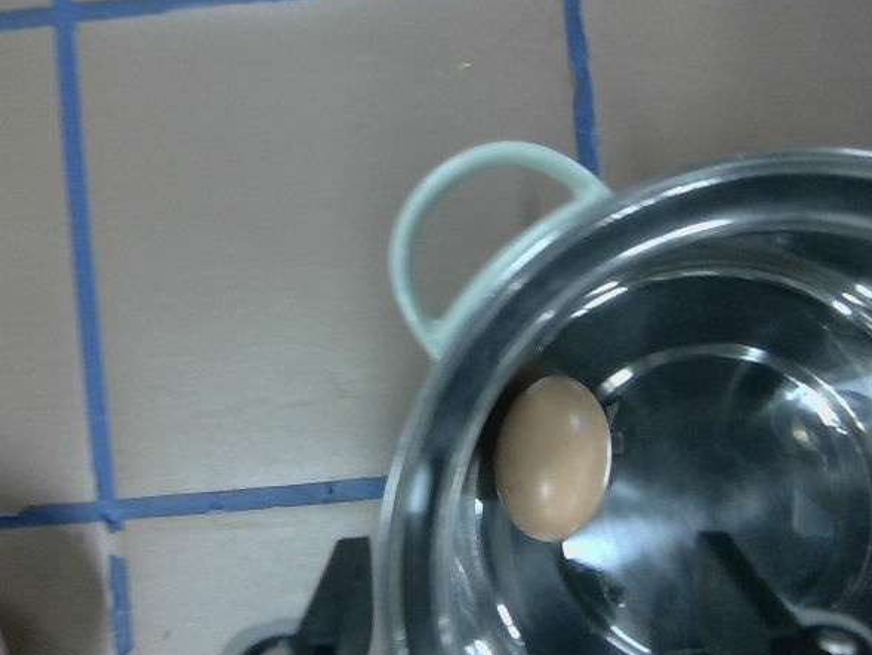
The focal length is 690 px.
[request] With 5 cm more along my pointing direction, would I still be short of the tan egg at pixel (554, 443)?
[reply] yes
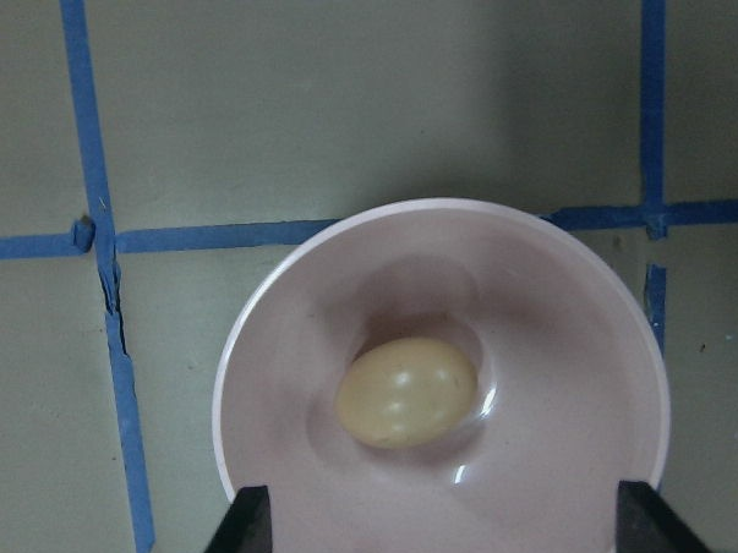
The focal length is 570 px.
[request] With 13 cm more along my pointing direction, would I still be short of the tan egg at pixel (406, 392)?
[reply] no
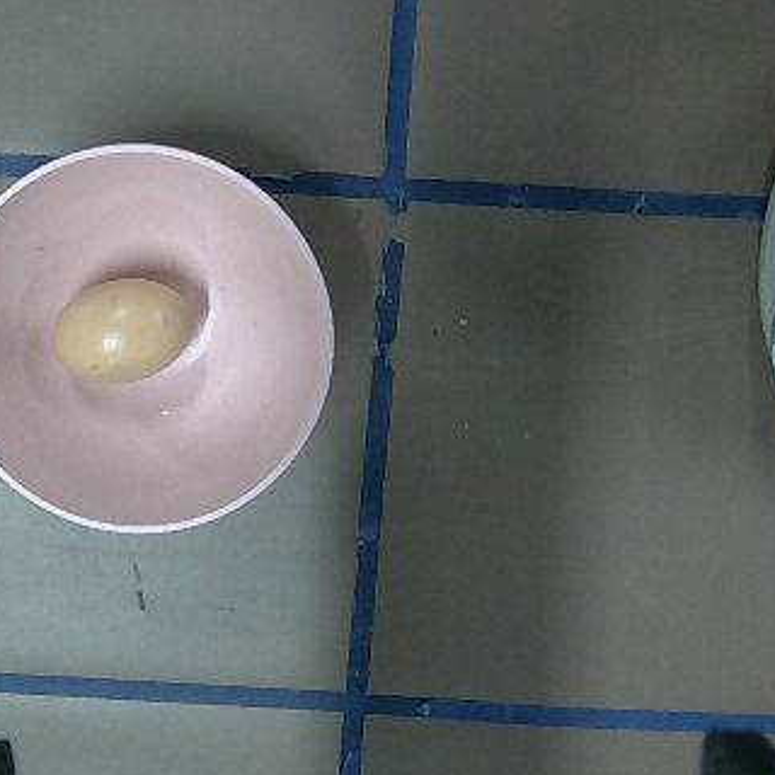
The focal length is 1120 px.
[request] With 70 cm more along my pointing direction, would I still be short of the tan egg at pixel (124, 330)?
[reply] no
